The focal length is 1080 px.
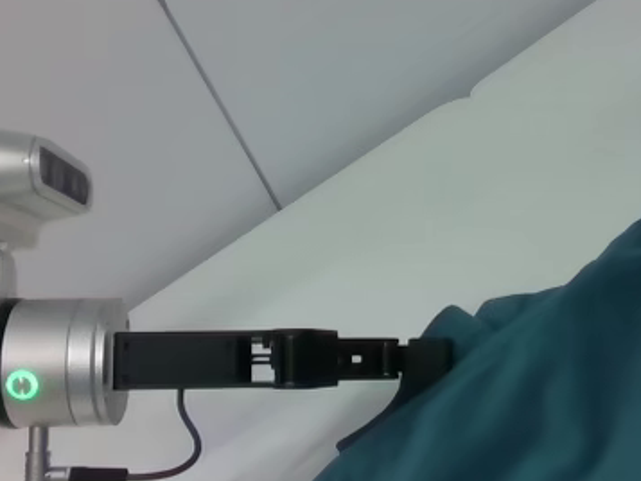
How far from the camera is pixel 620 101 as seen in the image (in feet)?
2.383

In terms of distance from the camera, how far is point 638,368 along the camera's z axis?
446 millimetres

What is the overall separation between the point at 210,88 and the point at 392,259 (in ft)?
0.823

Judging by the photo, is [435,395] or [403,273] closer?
[435,395]

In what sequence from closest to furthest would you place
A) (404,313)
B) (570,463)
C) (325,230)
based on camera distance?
(570,463)
(404,313)
(325,230)

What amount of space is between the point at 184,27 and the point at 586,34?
12.81 inches

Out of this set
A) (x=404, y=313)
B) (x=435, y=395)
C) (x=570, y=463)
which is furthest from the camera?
(x=404, y=313)

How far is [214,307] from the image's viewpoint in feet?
2.514

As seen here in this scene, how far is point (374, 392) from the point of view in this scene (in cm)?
55.7

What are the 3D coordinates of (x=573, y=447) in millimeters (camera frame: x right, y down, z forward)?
(99, 81, 424)

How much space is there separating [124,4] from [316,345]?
42.5 cm

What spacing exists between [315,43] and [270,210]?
142 millimetres

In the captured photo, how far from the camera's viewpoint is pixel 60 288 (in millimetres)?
849

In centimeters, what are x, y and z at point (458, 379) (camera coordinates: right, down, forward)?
(6.3, 6.3, 49.1)

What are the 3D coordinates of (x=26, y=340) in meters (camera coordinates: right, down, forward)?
(-0.118, 0.040, 0.452)

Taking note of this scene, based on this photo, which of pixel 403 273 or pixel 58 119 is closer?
pixel 403 273

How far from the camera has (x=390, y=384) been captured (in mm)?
555

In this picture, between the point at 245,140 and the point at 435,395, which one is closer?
the point at 435,395

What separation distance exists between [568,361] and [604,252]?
0.079m

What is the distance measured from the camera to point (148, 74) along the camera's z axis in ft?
2.743

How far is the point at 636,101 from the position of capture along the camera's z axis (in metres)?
0.712

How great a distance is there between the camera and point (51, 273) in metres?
0.845

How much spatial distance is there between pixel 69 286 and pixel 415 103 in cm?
32.0
